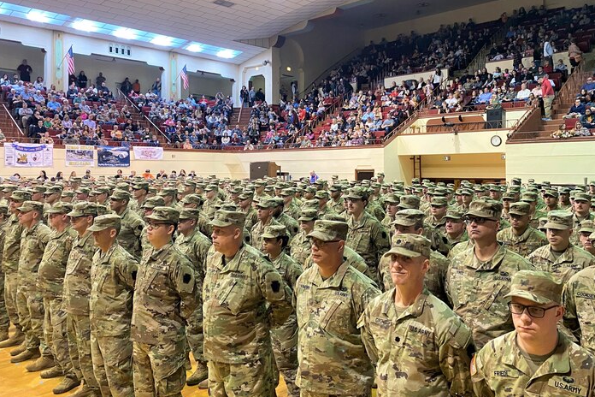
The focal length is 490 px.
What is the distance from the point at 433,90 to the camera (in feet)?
68.1

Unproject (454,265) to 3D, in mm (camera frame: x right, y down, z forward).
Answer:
(1136, 486, 3553)

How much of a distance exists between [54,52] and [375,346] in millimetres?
26801

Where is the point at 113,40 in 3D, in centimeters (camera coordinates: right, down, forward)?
(-1005, -862, 2728)

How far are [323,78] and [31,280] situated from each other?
86.5 feet

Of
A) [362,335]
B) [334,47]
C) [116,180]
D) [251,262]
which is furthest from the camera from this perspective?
[334,47]

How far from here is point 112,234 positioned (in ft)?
13.5

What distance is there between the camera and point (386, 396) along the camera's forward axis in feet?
8.22

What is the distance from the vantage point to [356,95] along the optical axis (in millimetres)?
23798

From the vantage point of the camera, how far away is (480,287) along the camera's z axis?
3296 millimetres

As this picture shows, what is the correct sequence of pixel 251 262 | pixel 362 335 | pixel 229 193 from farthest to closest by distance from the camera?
1. pixel 229 193
2. pixel 251 262
3. pixel 362 335

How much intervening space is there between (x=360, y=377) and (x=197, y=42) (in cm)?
2769

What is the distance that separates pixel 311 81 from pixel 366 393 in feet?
92.7

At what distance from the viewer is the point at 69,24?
967 inches

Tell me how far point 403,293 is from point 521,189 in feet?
23.5

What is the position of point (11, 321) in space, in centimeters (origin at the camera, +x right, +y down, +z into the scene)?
(-363, 156, 644)

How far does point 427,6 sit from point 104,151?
18.0 metres

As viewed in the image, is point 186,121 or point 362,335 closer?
point 362,335

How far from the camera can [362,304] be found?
285 cm

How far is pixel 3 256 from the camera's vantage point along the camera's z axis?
6.10 meters

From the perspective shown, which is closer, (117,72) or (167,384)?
(167,384)

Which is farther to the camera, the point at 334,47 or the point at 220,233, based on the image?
the point at 334,47

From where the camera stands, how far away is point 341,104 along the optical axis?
2482cm
